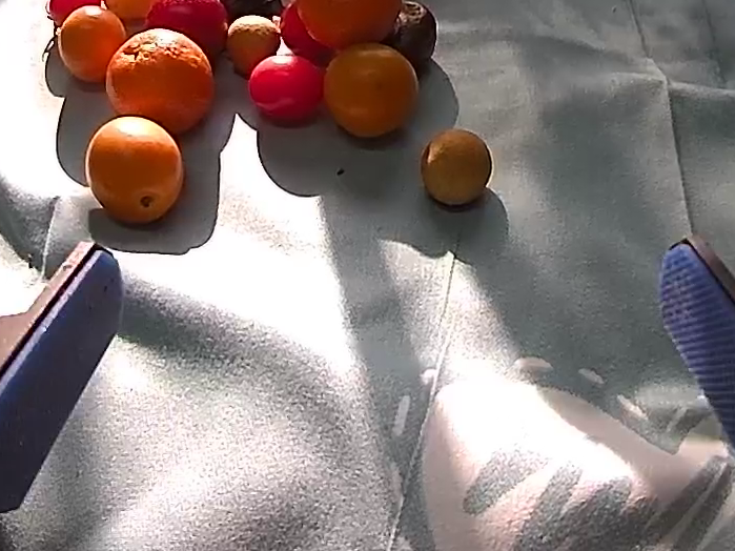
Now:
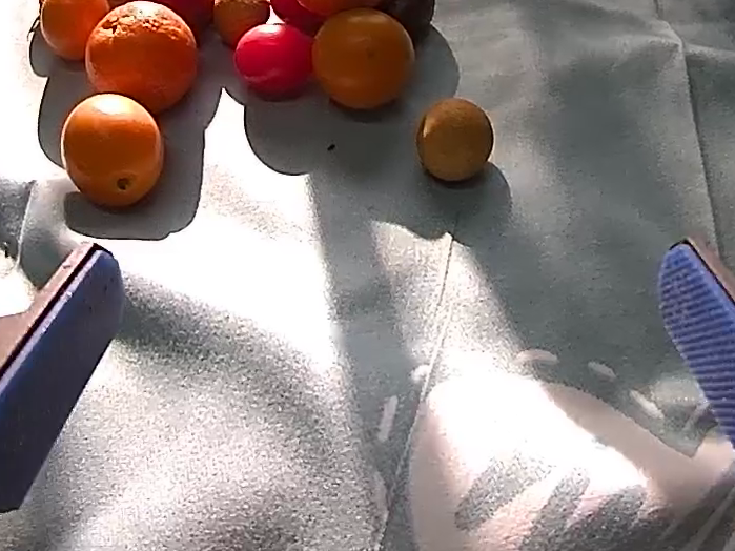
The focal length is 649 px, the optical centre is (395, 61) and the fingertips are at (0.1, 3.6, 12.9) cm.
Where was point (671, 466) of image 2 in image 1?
[655, 461]
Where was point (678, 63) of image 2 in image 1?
[663, 99]
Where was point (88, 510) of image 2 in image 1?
[119, 504]
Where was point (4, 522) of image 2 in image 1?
[25, 518]
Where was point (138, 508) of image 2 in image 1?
[167, 501]
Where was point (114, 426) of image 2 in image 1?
[143, 426]
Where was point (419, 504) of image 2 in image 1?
[431, 491]
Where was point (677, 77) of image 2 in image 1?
[661, 111]
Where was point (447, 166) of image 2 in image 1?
[449, 191]
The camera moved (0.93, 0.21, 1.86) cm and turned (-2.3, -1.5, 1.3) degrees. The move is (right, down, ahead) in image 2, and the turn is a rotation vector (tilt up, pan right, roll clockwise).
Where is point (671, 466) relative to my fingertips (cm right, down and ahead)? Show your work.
Match in image 1: (655, 461)
Lens distortion: noticeable, but triangulation still works here
Corrected for the turn = (655, 461) rotated by (2.3, 1.5, -1.3) degrees = (677, 424)
Shift in y = 424 − 466 = -42 px
Pixels from centre = 424 − 61 = 363 px
Depth = (focal length × move down − pixels from centre × move ahead) ÷ shift = (649 × 0.21 − 363 × 1.86) ÷ (-42) = (136.29 − 675.18) ÷ (-42) = -538.89 ÷ (-42) = 12.8 cm
Right of the camera ≈ 6.9 cm
Down from the camera ≈ 10.1 cm
Offset = (right, down, depth) − fingertips = (6.9, 10.1, 12.8) − (0.1, 3.6, 12.9) = (6.8, 6.5, -0.1) cm
Between the fingers? no
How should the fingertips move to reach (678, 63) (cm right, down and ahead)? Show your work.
Match in image 1: (663, 99)
Lens distortion: too large to triangulate
Estimated depth ≈ 24.1 cm
Right of the camera ≈ 11.3 cm
Down from the camera ≈ 0.1 cm
Offset = (right, down, depth) − fingertips = (11.3, 0.1, 24.1) − (0.1, 3.6, 12.9) = (11.2, -3.5, 11.2) cm
Between the fingers? no
